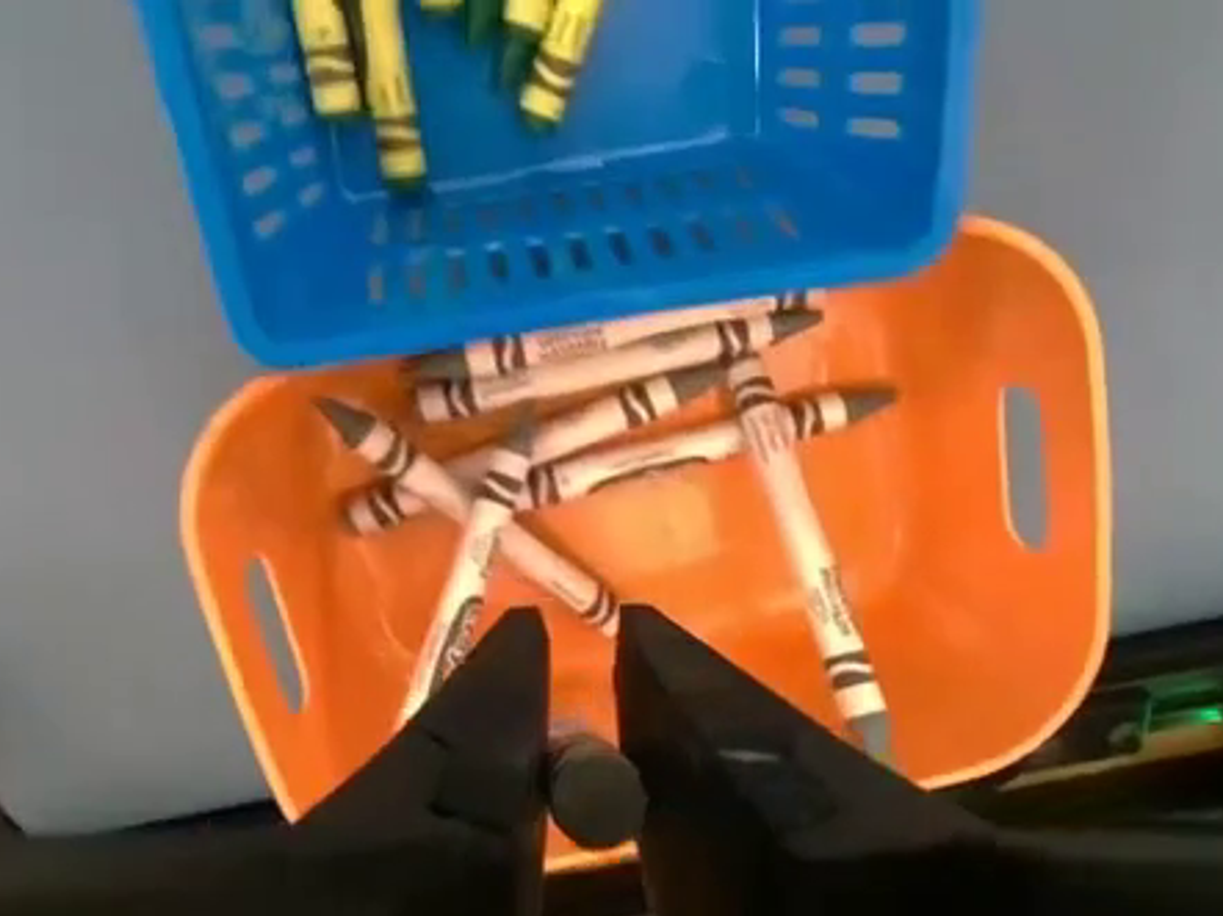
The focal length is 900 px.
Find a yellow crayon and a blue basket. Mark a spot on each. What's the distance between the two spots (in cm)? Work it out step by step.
Yellow crayon: at (543, 98), depth ≈ 16.8 cm
Blue basket: at (745, 170), depth ≈ 17.2 cm
Offset across the image ≈ 4.1 cm
Depth offset = 17.2 - 16.8 = 0.4 cm
Straight-line distance = √(offset across the image² + depth offset²) = √(4.1² + 0.4²) = 4.1 cm
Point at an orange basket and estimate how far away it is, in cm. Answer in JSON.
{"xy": [980, 604], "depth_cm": 18.6}
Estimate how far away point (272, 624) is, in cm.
18.6
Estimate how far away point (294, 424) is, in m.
0.178
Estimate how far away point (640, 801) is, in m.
0.077
